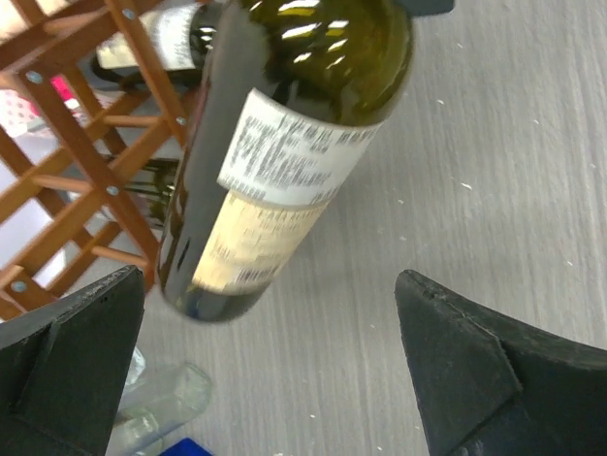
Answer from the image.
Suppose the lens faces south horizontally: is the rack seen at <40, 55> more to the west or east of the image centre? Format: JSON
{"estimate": "east"}

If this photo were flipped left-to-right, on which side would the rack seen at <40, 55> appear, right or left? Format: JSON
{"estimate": "right"}

